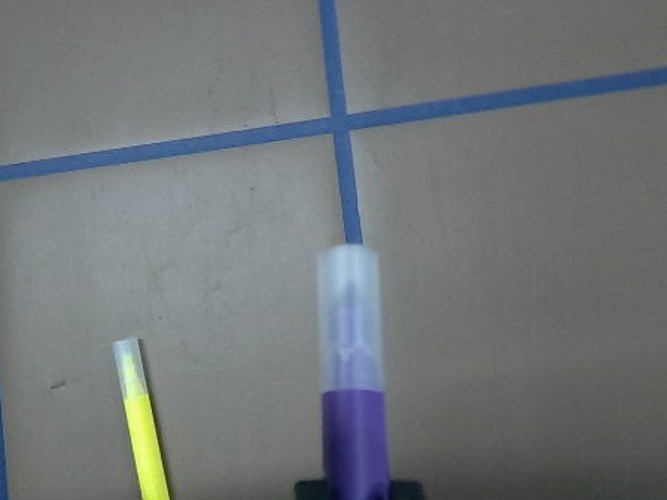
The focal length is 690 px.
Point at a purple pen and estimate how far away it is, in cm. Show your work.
Location: (349, 296)
Edge pixels: (324, 436), (385, 433)
Size in the image = √((385 - 324)² + (436 - 433)²) = 61 px
Physical size ≈ 1.4 cm
Depth = focal length × physical size / size in the image = 690 × 1.4 / 61 = 15.8 cm
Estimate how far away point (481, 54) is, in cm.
40.0
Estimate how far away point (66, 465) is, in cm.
42.4
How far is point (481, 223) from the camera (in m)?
0.394
